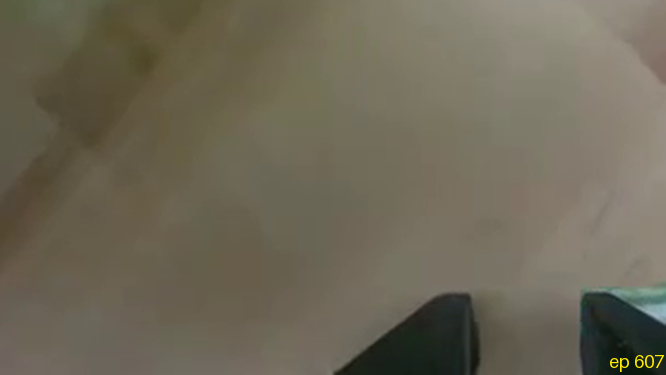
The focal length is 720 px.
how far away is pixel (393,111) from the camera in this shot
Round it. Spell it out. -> Ten centimetres
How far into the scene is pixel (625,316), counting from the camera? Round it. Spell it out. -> Nine centimetres
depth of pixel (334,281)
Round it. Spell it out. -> Ten centimetres
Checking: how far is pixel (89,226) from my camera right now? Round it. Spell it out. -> Ten centimetres
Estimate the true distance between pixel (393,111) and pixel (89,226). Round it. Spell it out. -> Four centimetres
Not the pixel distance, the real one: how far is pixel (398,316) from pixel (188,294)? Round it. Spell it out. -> Three centimetres
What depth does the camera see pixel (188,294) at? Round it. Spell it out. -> Ten centimetres
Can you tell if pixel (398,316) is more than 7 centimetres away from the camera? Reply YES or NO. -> YES
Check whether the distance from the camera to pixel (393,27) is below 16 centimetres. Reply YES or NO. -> YES
